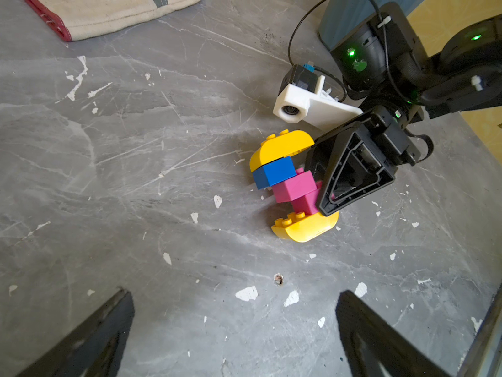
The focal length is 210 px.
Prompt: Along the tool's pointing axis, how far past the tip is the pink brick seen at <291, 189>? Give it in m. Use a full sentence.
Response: In the gripper's forward direction, the gap from the tips to the pink brick seen at <291, 189> measures 0.119m.

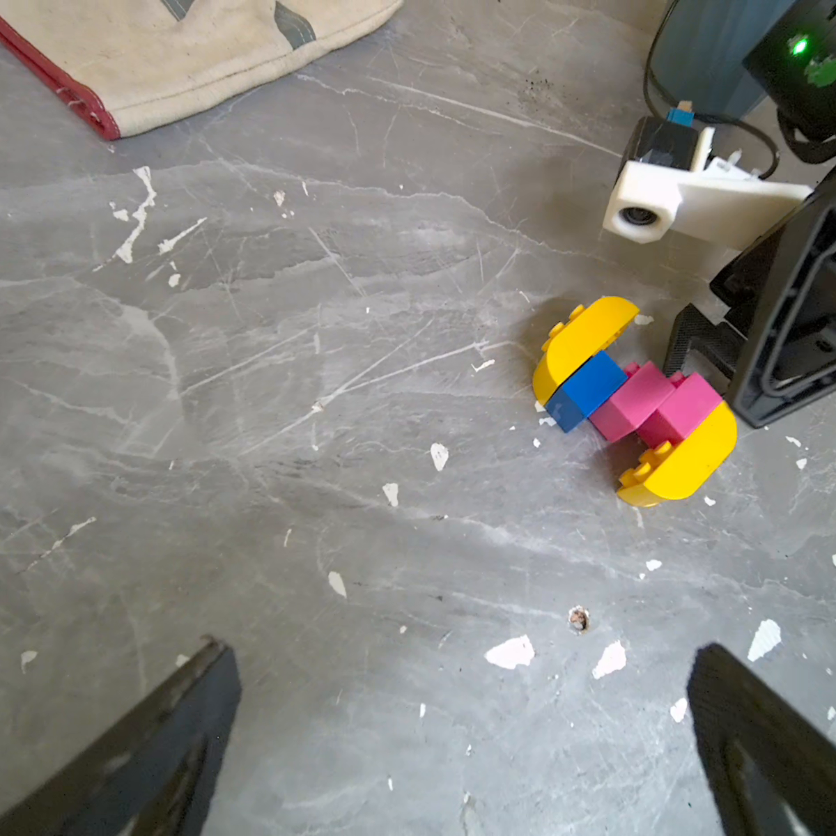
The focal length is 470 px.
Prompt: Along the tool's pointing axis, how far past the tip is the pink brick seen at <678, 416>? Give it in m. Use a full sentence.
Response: In the gripper's forward direction, the gap from the tips to the pink brick seen at <678, 416> measures 0.144m.

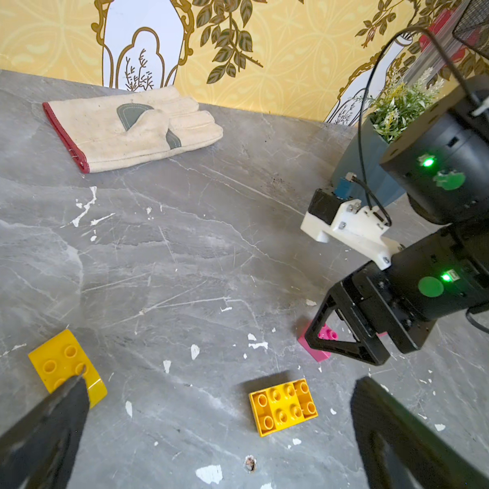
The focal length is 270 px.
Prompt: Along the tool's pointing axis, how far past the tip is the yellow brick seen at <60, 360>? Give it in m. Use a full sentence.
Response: In the gripper's forward direction, the gap from the tips to the yellow brick seen at <60, 360> measures 0.086m.

